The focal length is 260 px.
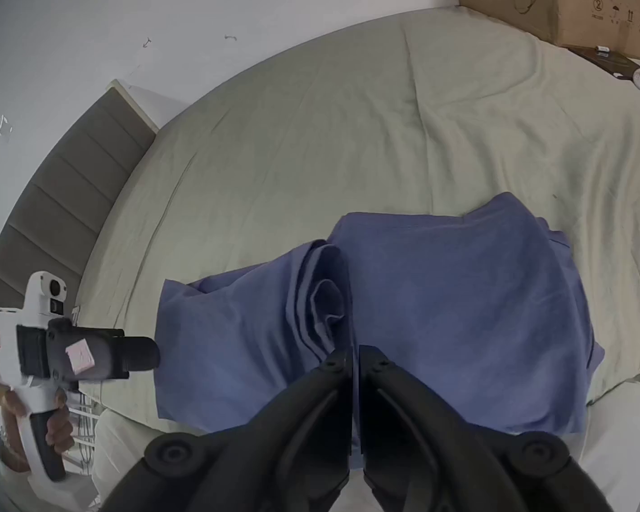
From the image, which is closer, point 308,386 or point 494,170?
point 308,386

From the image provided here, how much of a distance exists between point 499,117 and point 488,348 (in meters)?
0.277

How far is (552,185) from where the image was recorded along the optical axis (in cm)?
17.1

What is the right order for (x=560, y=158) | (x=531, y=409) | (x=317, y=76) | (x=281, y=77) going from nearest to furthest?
(x=531, y=409)
(x=560, y=158)
(x=317, y=76)
(x=281, y=77)

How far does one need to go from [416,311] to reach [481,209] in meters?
0.109

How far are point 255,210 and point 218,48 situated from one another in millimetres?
970

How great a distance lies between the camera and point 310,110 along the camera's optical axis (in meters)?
0.402

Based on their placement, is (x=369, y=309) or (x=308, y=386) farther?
(x=369, y=309)

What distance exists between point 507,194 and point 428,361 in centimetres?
16.1

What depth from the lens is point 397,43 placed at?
44.9 cm

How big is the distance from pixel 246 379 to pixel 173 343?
0.374ft

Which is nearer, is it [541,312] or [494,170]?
[541,312]

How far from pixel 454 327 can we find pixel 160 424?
0.352 metres

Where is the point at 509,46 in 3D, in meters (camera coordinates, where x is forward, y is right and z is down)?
(0.304, 0.380, -0.441)

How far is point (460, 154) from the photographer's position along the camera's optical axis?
231 millimetres

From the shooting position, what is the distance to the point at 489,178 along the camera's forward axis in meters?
0.205

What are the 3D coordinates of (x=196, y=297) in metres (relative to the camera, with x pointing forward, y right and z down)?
(0.276, -0.145, 0.048)

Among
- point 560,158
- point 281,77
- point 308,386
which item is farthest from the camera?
point 281,77

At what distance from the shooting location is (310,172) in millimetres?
315

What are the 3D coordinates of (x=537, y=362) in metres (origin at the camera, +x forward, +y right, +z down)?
(0.122, 0.146, 0.077)

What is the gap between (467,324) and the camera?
157 millimetres

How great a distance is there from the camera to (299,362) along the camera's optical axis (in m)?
0.189

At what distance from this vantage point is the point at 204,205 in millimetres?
391
